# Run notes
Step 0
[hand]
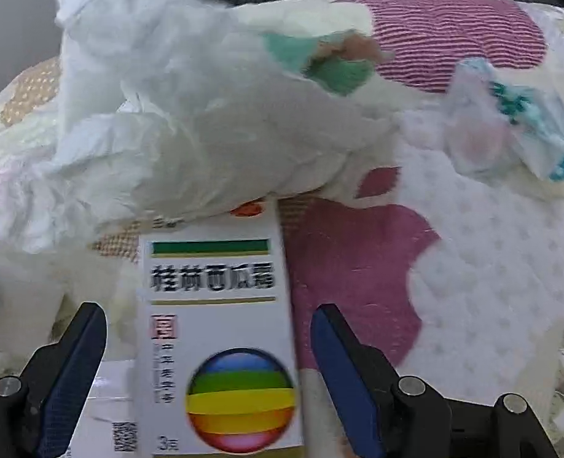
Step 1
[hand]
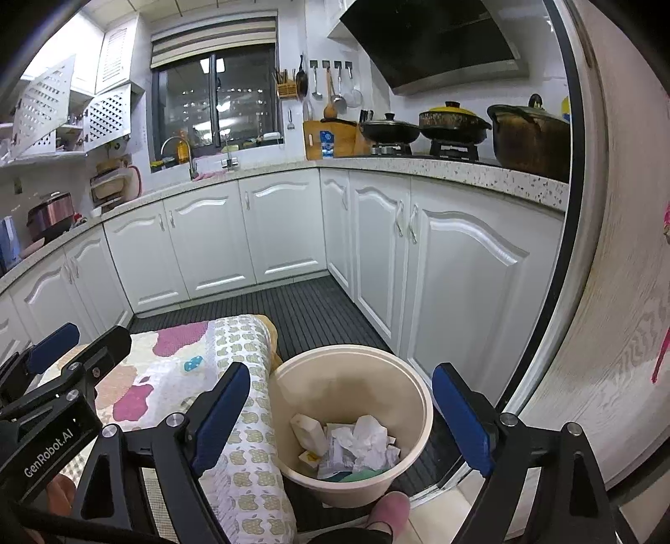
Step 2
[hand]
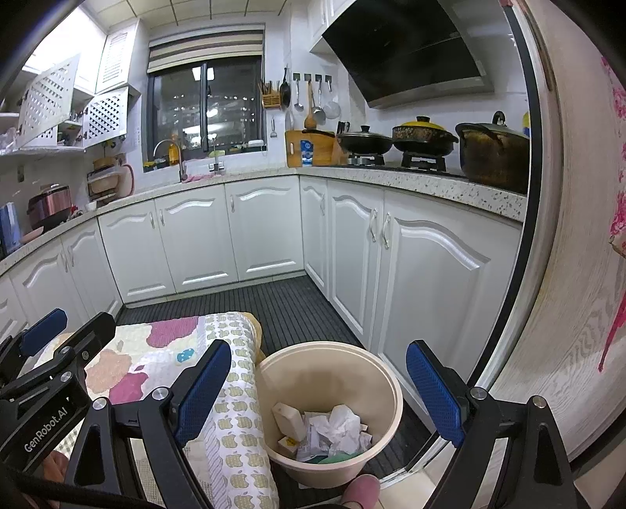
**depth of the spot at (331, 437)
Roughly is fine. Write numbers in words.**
Forty-three centimetres.

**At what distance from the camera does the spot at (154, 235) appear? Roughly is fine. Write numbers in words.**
One hundred twenty-four centimetres.

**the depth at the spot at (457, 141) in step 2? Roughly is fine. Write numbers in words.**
Sixty-six centimetres.

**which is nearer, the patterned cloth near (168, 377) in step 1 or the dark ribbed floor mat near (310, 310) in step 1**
The patterned cloth.

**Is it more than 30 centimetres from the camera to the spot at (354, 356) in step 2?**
Yes.

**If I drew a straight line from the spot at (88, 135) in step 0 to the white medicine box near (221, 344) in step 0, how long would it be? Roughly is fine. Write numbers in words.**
Eight centimetres.

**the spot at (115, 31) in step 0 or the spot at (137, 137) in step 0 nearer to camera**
The spot at (115, 31) in step 0.

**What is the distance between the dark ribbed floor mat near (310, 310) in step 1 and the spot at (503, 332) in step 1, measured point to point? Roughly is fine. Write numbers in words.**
One hundred four centimetres.

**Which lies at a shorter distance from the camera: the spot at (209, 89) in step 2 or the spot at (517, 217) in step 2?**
The spot at (517, 217) in step 2.

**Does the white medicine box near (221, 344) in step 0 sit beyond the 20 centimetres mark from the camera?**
No.

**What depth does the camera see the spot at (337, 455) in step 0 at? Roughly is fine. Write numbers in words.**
Twelve centimetres.

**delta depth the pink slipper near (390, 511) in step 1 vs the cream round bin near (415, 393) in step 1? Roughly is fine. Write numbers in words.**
Eight centimetres.

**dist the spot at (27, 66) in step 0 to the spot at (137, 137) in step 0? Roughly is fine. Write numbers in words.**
Eighty-five centimetres.

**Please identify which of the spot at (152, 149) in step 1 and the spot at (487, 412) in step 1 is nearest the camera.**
The spot at (487, 412) in step 1.

